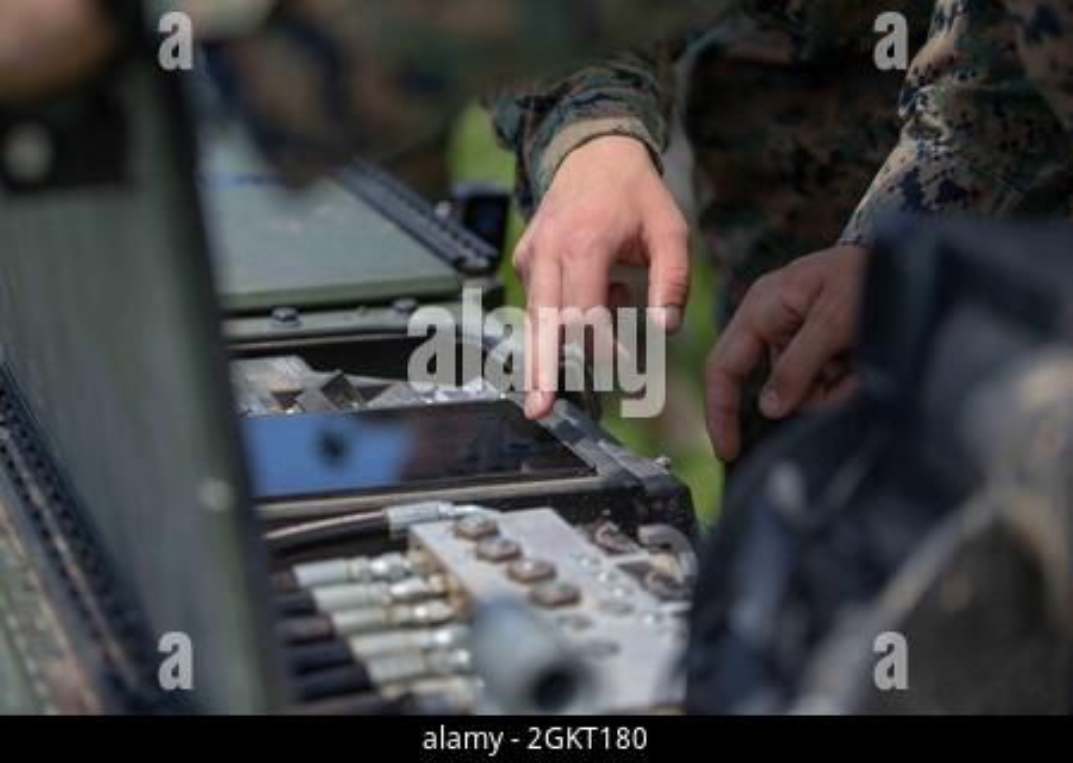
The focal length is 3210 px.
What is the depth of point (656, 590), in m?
1.962
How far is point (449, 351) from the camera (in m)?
2.496
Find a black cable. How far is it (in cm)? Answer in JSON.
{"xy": [325, 532], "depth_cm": 208.0}
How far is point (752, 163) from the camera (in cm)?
310.8
